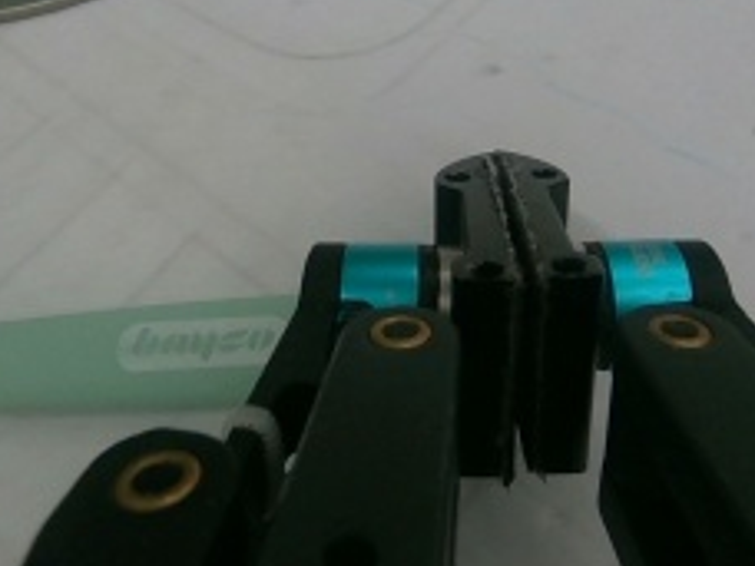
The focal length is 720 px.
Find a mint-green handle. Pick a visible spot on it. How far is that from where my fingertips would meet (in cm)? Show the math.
Where the fingertips would meet: at (476, 233), depth: about 11.2 cm
Mint-green handle: at (163, 355), depth: about 9.6 cm
Ahead = object depth - fingertip depth = 9.6 - 11.2 = -1.6 cm
Right of the fingertips: about -4.3 cm
Down from the fingertips: about 1.5 cm
Distance = sqrt(ahead^2 + right^2 + down^2) = sqrt((-1.6)^2 + (-4.3)^2 + 1.5^2) = 4.8 cm
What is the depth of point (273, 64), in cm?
13.3
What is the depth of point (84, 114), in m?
0.129
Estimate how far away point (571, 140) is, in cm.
12.2
